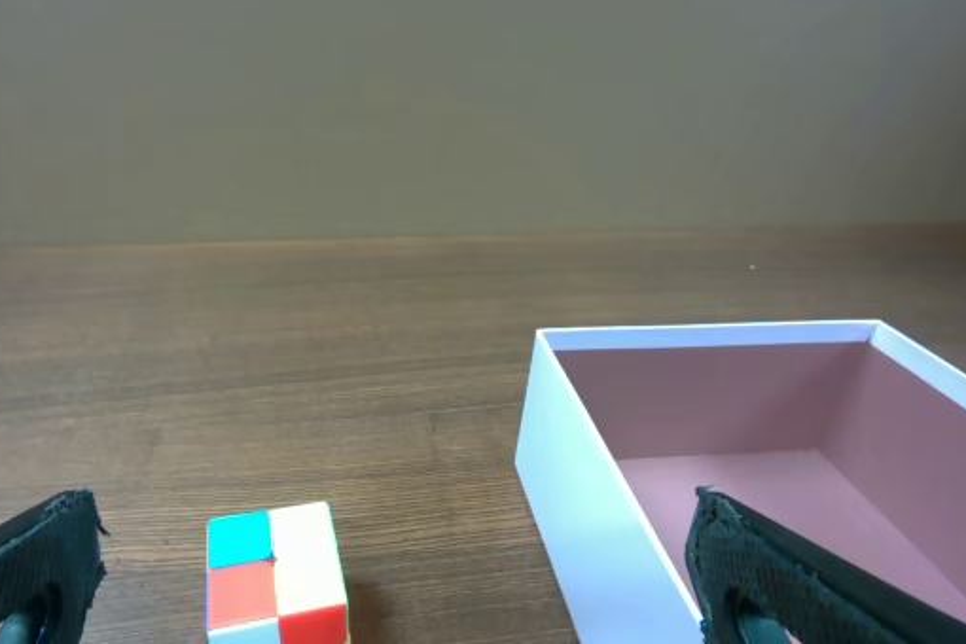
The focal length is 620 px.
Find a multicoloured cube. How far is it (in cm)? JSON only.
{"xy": [275, 584], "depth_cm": 22.4}
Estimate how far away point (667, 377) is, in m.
0.315
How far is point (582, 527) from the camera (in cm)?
25.3
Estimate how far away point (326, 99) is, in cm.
56.1
